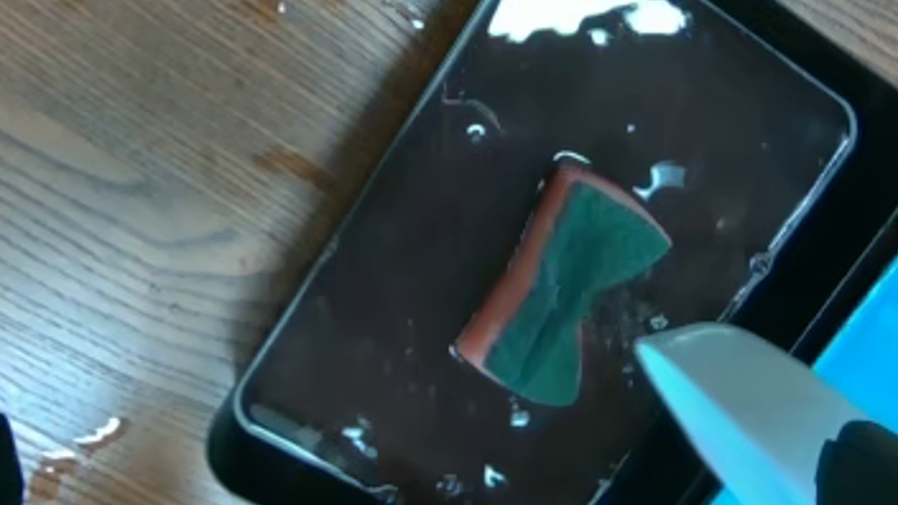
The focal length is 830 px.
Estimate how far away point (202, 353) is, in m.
0.349
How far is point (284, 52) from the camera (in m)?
0.326
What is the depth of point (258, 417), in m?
0.354
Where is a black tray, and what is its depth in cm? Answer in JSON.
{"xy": [366, 266], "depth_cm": 34.5}
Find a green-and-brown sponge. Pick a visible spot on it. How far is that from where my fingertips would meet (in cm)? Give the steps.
Where the fingertips would meet: pixel (413, 459), depth ≈ 9.5 cm
Green-and-brown sponge: pixel (567, 292), depth ≈ 33.5 cm
Ahead = object depth - fingertip depth = 33.5 - 9.5 = 24.0 cm
Right of the fingertips ≈ 6.0 cm
Down from the fingertips ≈ 1.7 cm
Distance = √(ahead² + right² + down²) = √(24.0² + 6.0² + 1.7²) = 24.8 cm
